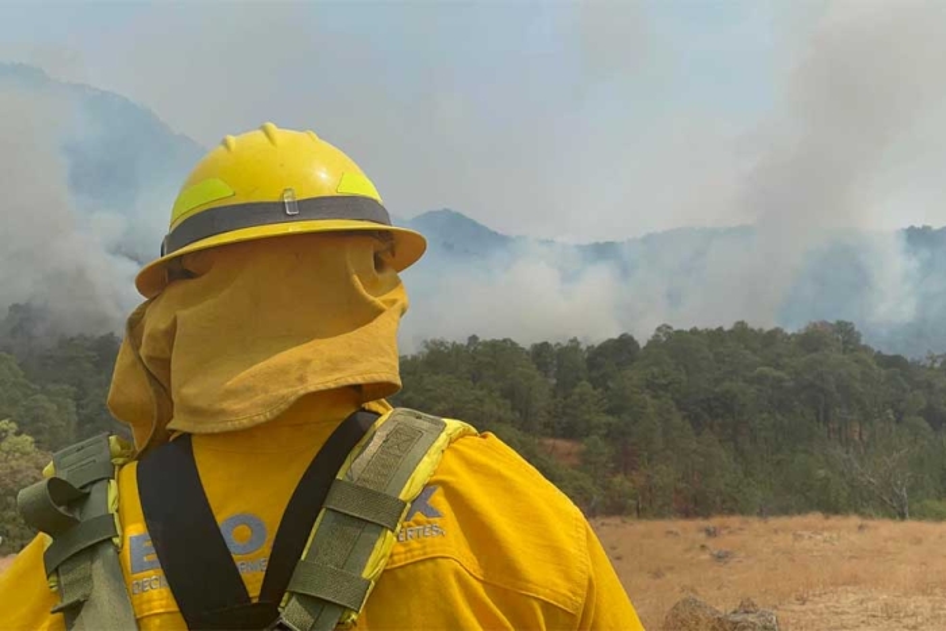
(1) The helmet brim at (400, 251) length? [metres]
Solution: 0.295 metres
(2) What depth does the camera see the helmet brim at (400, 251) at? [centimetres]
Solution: 119.5 centimetres
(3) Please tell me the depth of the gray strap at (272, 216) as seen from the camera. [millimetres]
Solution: 1038 millimetres
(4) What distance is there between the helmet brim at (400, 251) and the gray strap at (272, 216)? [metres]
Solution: 0.194 metres
